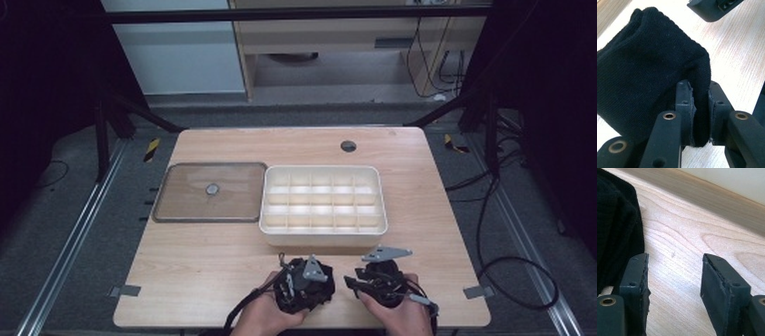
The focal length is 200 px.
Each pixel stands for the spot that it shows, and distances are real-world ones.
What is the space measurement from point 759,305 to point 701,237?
0.301 feet

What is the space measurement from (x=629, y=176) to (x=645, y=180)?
0.059ft

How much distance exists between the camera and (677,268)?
0.144 m

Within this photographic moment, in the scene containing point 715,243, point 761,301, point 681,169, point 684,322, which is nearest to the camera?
point 761,301

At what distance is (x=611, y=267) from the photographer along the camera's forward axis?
134 millimetres

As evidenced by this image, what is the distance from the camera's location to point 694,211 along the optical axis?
162 mm

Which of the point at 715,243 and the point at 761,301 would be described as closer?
the point at 761,301

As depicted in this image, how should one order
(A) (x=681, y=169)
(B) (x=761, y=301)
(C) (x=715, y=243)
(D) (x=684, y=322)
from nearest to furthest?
(B) (x=761, y=301) < (D) (x=684, y=322) < (C) (x=715, y=243) < (A) (x=681, y=169)

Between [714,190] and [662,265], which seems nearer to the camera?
[662,265]

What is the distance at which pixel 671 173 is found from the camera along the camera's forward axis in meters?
0.180

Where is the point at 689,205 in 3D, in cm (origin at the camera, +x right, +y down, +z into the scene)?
(0.6, -3.8, 16.5)

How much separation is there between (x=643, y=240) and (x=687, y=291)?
0.051m

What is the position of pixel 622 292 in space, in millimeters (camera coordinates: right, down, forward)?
(-21, 14, 68)

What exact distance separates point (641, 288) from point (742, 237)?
3.99 inches

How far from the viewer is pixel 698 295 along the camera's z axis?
13.5 centimetres

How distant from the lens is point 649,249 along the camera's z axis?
0.152m

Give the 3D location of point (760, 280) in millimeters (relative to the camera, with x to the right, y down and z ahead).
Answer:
(52, 19, 137)

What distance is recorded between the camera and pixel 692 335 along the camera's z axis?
125 millimetres

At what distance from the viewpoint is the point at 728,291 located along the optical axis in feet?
0.235

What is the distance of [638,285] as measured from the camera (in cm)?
6.8

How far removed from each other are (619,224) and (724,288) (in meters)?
0.088

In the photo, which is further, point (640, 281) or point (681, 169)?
point (681, 169)

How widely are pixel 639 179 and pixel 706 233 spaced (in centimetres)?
8.3
